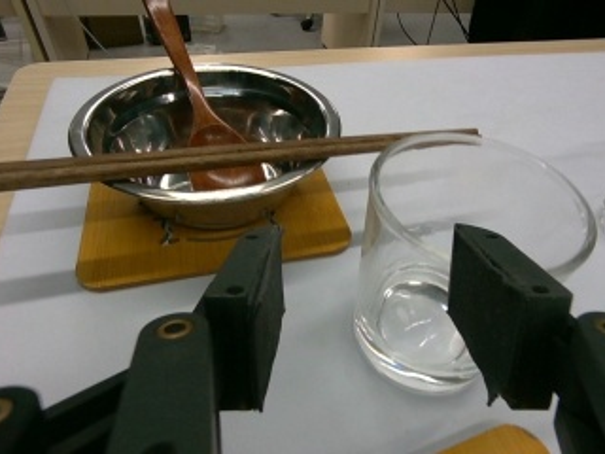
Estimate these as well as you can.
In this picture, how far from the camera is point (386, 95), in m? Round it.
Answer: 0.36
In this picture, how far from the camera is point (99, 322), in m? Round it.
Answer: 0.19
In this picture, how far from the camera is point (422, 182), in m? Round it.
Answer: 0.17
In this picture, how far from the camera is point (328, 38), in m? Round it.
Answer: 2.13
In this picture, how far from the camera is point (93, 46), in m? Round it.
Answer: 2.00
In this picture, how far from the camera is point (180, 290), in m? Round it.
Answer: 0.20
